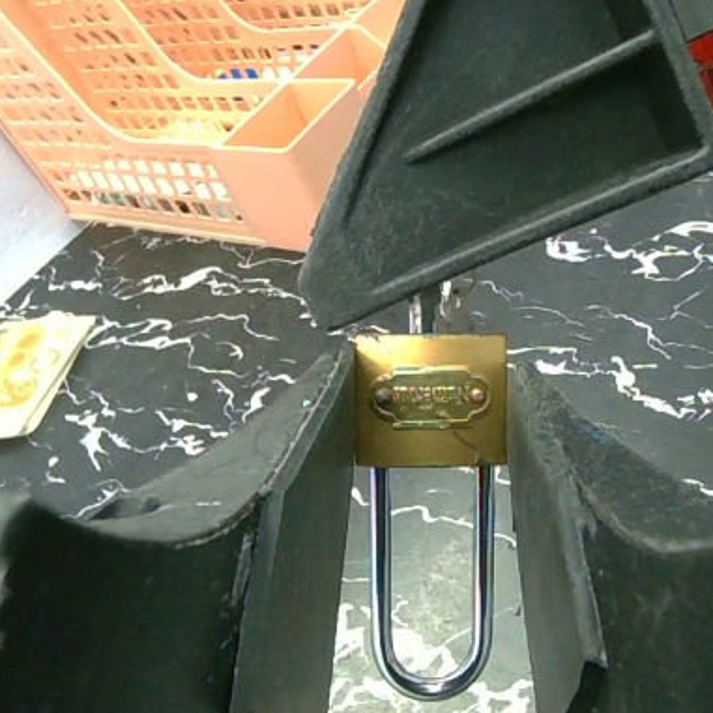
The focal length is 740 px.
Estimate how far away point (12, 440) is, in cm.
46.1
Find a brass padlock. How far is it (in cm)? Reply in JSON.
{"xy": [429, 392], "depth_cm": 14.0}
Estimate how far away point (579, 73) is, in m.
0.132
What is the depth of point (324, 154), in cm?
47.9
